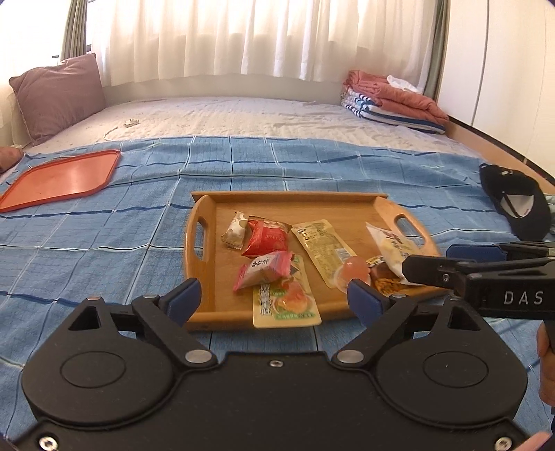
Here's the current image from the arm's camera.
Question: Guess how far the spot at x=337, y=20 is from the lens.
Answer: 117.8cm.

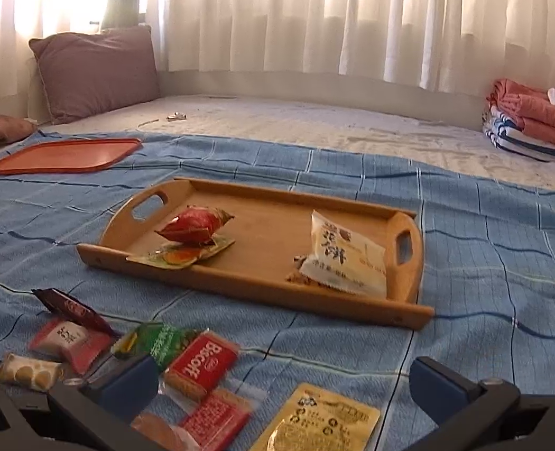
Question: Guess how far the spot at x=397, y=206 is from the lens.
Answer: 59.2cm.

